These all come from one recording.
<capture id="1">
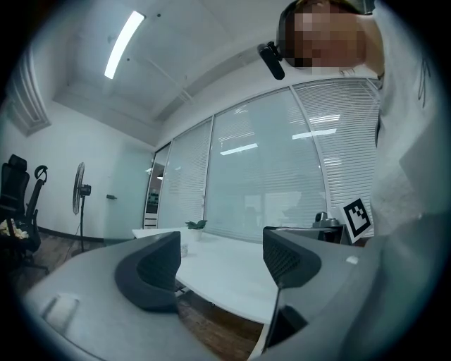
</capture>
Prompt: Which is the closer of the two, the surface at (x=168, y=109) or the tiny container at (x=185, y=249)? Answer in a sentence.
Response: Between the surface at (x=168, y=109) and the tiny container at (x=185, y=249), the one that comes first in depth is the tiny container at (x=185, y=249).

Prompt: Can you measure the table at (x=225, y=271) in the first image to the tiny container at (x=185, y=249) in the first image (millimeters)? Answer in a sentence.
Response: The vector from the table at (x=225, y=271) in the first image to the tiny container at (x=185, y=249) in the first image has a length of 233 mm.

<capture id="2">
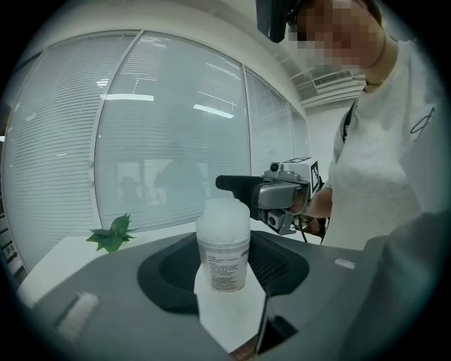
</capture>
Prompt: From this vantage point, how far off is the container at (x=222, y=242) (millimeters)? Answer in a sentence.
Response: The distance from the camera to the container at (x=222, y=242) is 70 mm.

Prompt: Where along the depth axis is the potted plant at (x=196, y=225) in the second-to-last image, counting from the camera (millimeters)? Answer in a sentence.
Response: The potted plant at (x=196, y=225) in the second-to-last image is at a depth of 749 mm.

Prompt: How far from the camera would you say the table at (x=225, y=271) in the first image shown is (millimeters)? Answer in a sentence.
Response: The table at (x=225, y=271) in the first image shown sits 358 mm from the camera.

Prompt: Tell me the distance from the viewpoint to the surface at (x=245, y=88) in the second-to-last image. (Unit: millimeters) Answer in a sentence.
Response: Measured from the camera, the surface at (x=245, y=88) in the second-to-last image is 1215 mm away.

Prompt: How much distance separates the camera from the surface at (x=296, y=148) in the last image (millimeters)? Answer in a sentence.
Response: The range from the camera to the surface at (x=296, y=148) in the last image is 1621 mm.

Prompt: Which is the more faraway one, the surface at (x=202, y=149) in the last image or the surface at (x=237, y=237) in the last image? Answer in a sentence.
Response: Of the surface at (x=202, y=149) in the last image and the surface at (x=237, y=237) in the last image, the one farther from the camera is the surface at (x=202, y=149) in the last image.

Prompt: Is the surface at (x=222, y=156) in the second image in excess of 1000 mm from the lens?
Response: no

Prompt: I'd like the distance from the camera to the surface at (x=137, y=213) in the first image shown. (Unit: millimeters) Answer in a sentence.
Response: The camera depth at the surface at (x=137, y=213) in the first image shown is 1940 mm.

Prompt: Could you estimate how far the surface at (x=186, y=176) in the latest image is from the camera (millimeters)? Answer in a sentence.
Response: The image puts the surface at (x=186, y=176) in the latest image at a depth of 614 mm.

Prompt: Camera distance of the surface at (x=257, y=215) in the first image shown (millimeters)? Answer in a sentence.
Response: Measured from the camera, the surface at (x=257, y=215) in the first image shown is 789 mm away.

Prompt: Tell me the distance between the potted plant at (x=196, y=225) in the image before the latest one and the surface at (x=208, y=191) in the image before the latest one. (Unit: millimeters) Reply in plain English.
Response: Straight-line distance, the potted plant at (x=196, y=225) in the image before the latest one to the surface at (x=208, y=191) in the image before the latest one: 432 mm.

